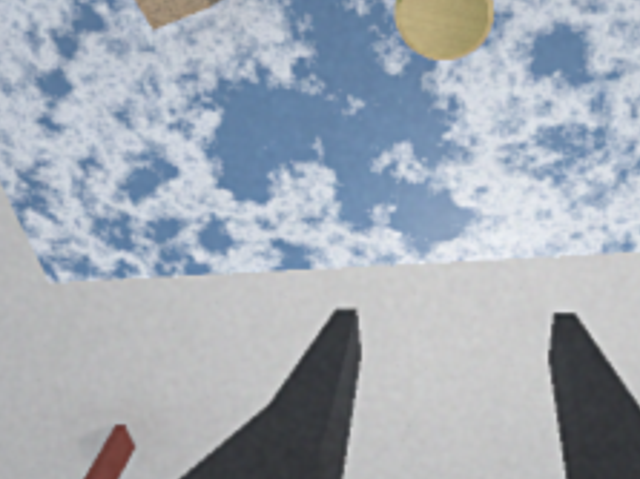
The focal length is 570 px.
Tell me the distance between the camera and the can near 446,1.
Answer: 33.7 centimeters.
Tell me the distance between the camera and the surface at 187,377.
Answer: 224.1 centimeters.
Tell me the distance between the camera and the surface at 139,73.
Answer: 55.5 centimeters.
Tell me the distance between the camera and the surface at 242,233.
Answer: 64.8 centimeters.
